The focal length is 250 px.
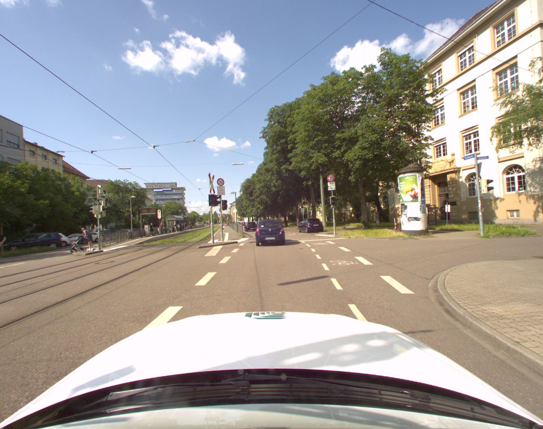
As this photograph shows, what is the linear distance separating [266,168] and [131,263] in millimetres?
21128

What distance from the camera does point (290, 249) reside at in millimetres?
12178

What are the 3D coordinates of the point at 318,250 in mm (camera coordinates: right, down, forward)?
(2137, 1631, 11582)

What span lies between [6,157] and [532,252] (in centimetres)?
6214

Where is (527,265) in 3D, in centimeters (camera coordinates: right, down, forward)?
(667, 132, 675)

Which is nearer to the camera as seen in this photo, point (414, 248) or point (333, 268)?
point (333, 268)

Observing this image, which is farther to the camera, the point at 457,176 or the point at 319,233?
the point at 457,176

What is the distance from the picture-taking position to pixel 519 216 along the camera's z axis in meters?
21.1

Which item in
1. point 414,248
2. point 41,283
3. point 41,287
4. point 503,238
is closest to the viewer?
point 41,287

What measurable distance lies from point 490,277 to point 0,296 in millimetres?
11208

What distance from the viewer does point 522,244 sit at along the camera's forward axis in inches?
419

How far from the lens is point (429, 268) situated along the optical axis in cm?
730

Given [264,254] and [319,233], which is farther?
[319,233]

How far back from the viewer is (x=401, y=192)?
16218 mm

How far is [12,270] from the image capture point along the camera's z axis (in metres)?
9.70

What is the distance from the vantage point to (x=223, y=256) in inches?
414

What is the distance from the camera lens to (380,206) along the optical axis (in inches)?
1630

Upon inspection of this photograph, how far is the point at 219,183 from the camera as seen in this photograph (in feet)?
61.5

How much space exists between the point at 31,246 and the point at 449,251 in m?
31.9

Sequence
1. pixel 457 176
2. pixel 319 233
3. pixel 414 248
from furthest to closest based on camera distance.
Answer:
pixel 457 176 > pixel 319 233 > pixel 414 248

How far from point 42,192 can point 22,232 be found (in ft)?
16.3

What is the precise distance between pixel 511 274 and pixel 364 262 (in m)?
3.53

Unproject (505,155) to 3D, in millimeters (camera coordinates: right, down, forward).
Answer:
(19775, -4962, 21990)
